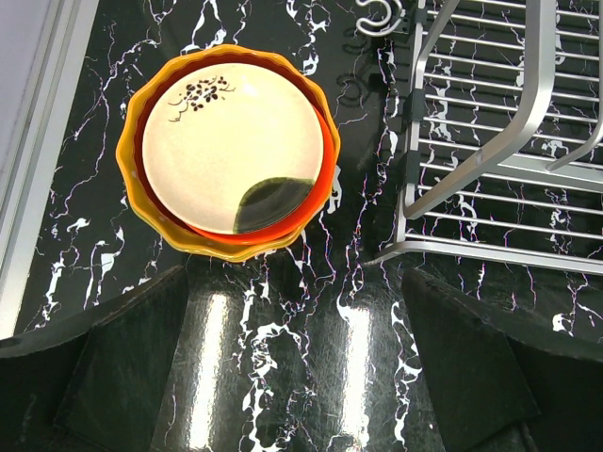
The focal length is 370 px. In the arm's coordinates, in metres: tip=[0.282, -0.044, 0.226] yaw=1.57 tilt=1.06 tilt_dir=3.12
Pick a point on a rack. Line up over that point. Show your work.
Rack: pixel (510, 68)
Going straight down, the gripper lands at: (289, 291)
Gap right in the image ≈ 0.248 m
Gap up in the image ≈ 0.254 m
Image right, in the arm's axes = (cos(yaw), sin(yaw)) = (cos(1.57), sin(1.57)) = (0.001, 1.000)
Image up, in the arm's axes = (-sin(yaw), cos(yaw)) = (-1.000, 0.001)
Move = gap right × image right + gap up × image up = 0.248 × (0.001, 1.000) + 0.254 × (-1.000, 0.001) = (-0.254, 0.248) m
New position = tip + move = (0.282, -0.044) + (-0.254, 0.248) = (0.028, 0.204) m
Distance to move = √((-0.254)² + 0.248²) = 0.355 m
Lined up already (within 0.02 m)? 0.355 ≥ 0.02, so no
